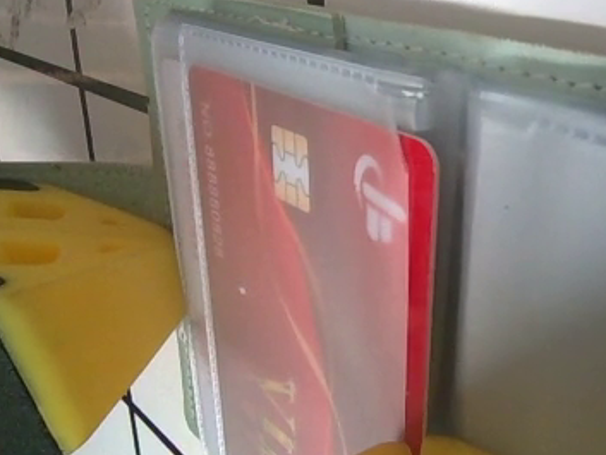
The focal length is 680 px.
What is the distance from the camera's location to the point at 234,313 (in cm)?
12.2

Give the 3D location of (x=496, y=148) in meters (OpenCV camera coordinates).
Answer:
(0.021, -0.008, 0.070)

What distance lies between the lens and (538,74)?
0.230ft

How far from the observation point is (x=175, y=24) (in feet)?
0.370

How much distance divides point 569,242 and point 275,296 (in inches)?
2.12

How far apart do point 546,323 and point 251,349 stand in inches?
2.43

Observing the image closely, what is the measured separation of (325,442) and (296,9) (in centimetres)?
6.7

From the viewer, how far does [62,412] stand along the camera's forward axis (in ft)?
0.400

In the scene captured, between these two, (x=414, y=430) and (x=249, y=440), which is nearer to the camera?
(x=414, y=430)

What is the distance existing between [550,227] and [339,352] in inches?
1.61

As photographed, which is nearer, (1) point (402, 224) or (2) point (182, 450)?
(1) point (402, 224)

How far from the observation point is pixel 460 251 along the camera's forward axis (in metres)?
0.078

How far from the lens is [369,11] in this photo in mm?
90

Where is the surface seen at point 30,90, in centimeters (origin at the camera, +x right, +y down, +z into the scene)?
(-8.2, -4.2, 21.8)

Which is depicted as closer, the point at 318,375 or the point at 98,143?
the point at 318,375

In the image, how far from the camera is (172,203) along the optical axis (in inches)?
5.11

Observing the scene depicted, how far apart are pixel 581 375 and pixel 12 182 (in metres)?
0.128

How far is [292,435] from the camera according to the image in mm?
116

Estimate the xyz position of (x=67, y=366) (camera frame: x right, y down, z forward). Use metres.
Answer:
(-0.039, 0.023, 0.120)

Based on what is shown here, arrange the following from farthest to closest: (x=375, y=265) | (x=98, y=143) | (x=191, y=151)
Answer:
(x=98, y=143), (x=191, y=151), (x=375, y=265)

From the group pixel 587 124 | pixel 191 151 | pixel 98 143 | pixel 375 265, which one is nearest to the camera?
pixel 587 124

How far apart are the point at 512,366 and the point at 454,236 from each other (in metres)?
0.017

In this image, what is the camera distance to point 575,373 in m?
0.070
